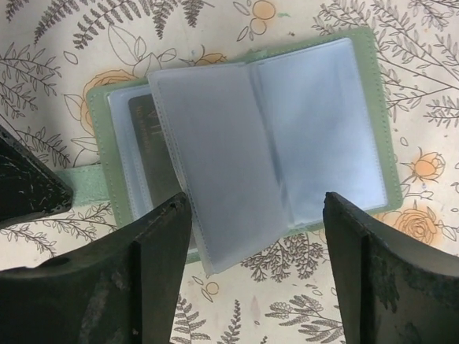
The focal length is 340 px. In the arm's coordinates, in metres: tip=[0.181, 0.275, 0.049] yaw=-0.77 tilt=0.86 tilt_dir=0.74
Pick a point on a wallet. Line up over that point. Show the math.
Wallet: pixel (257, 131)
Spot straight below the gripper: (255, 195)
Error right in the image ≈ 0.002 m
Error up in the image ≈ 0.033 m
Image right, in the arm's axes = (cos(yaw), sin(yaw)) = (cos(-0.77), sin(-0.77)) = (0.718, -0.696)
Image up, in the arm's axes = (-sin(yaw), cos(yaw)) = (0.696, 0.718)
Move = error right × image right + error up × image up = 0.002 × (0.718, -0.696) + 0.033 × (0.696, 0.718) = (0.024, 0.022) m
Goal = tip + move = (0.181, 0.275) + (0.024, 0.022) = (0.205, 0.297) m
Distance to move = √(0.024² + 0.022²) = 0.033 m
Already lined up (within 0.02 m)? 0.033 ≥ 0.02, so no
